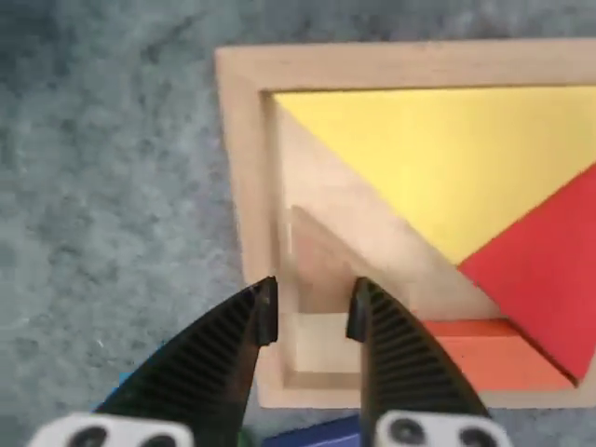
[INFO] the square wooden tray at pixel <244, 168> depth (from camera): 112 mm.
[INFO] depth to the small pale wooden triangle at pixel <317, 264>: 132 mm.
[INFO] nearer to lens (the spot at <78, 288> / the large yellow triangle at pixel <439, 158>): The large yellow triangle at pixel <439, 158>.
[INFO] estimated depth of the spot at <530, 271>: 127 mm.
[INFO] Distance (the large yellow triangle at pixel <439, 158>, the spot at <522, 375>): 86 mm.
